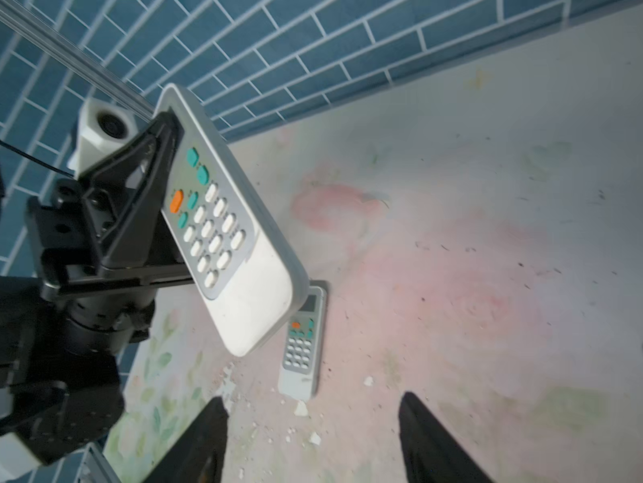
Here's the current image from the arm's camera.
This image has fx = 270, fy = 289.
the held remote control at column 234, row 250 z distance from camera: 12.0cm
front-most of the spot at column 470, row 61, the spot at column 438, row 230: The spot at column 438, row 230
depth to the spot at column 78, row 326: 18.7cm
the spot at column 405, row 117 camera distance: 41.2cm
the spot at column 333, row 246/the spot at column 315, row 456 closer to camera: The spot at column 315, row 456
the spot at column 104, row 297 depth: 17.4cm
